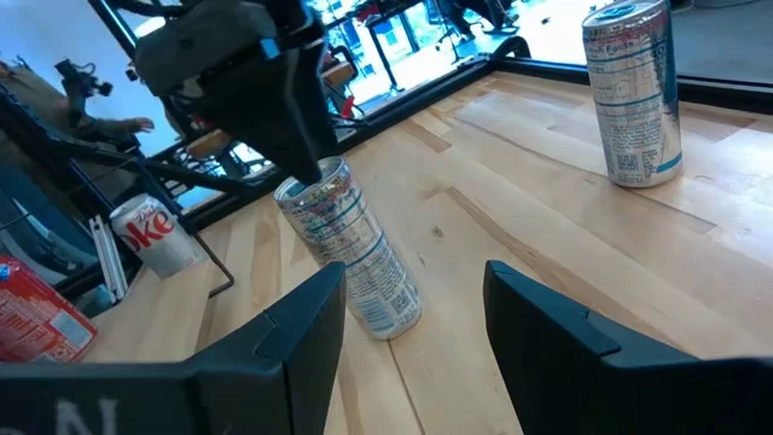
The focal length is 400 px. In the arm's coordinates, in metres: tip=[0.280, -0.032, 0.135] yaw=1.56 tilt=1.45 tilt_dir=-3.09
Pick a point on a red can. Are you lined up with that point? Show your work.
Red can: pixel (46, 330)
Going straight down, the gripper lands: below the picture
Gap right in the picture ≈ -0.381 m
Gap up in the picture ≈ 0.181 m
Picture right, in the arm's axes = (cos(yaw), sin(yaw)) = (cos(1.56), sin(1.56)) = (0.011, 1.000)
Picture up, in the arm's axes = (-sin(yaw), cos(yaw)) = (-1.000, 0.011)
Move = gap right × picture right + gap up × picture up = -0.381 × (0.011, 1.000) + 0.181 × (-1.000, 0.011) = (-0.185, -0.379) m
Target = tip + move = (0.280, -0.032) + (-0.185, -0.379) = (0.095, -0.411) m
Distance to move = √((-0.185)² + (-0.379)²) = 0.422 m
Lined up (within 0.02 m)? 0.422 ≥ 0.02, so no
